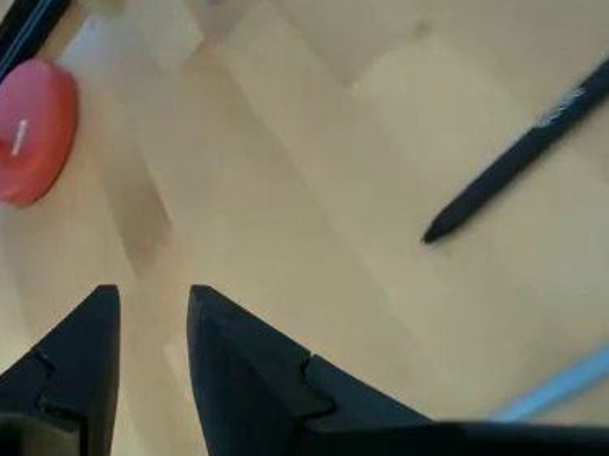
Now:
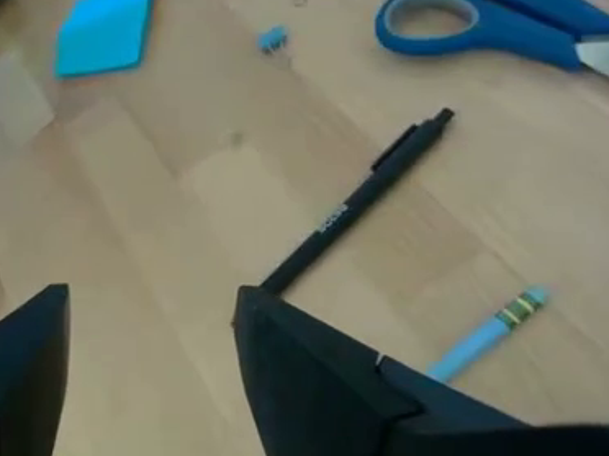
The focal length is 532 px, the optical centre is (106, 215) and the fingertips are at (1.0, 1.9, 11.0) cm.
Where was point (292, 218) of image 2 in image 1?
[500, 113]
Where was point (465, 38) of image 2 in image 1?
out of view
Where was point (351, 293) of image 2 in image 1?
[585, 195]
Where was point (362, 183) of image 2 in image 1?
[606, 59]
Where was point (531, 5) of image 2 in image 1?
out of view
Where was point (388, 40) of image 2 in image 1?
out of view
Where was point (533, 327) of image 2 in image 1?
out of view
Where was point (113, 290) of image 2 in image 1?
[283, 218]
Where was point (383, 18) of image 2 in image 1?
out of view
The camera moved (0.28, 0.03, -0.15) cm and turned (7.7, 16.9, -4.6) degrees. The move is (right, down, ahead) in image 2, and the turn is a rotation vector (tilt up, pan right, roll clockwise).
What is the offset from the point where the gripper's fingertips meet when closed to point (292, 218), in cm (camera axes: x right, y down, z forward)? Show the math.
Same point in image 1: (500, 113)
Lens distortion: small
With the camera's turn undone = (500, 113) rotated by (-7.7, -16.9, 4.6) degrees = (296, 217)
Parallax in x = 296 − 292 = 4 px, too small to triangulate
Depth ≈ 27.9 cm
Right of the camera = (x − centre x) × depth / focal length = (292 − 106) × 27.9 / 532 = 9.8 cm
Down from the camera = (y − centre y) × depth / focal length = (218 − 215) × 27.9 / 532 = 0.2 cm
From the fingertips = (right, down, depth) − fingertips = (9.8, 0.2, 27.9) − (1.0, 1.9, 11.0) = (8.8, -1.7, 16.9) cm
Between the fingers? no
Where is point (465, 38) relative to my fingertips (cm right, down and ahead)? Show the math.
Same point in image 1: out of view, so can't triangulate
Depth ≈ 25.4 cm
Right of the camera ≈ 17.4 cm
Down from the camera ≈ -8.6 cm
From the fingertips = (right, down, depth) − fingertips = (17.4, -8.6, 25.4) − (1.0, 1.9, 11.0) = (16.4, -10.5, 14.4) cm
Between the fingers? no
